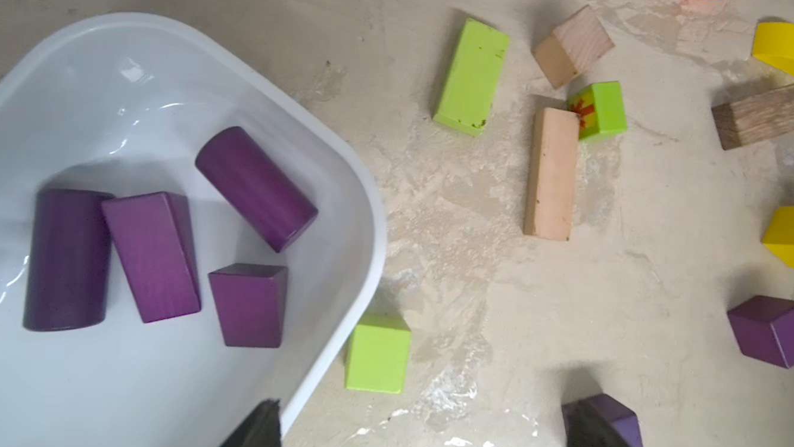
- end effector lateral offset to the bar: Left by 134 mm
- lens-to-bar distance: 196 mm
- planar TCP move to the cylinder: Left by 83 mm, up by 2 mm
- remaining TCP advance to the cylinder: 112 mm
